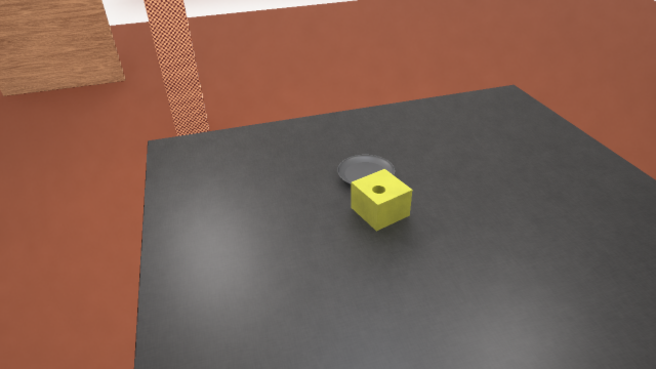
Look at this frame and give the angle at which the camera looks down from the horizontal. Approx. 36°.
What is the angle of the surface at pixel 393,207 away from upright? Approx. 0°.
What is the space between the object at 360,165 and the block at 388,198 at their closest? Approx. 1.6cm.
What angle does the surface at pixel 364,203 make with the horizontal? Approx. 90°.
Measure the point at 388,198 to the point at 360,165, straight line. Approx. 23.3cm.
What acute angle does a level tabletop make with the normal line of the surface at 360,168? Approx. 90°.
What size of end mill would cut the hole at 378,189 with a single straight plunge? Approx. 2.9cm.
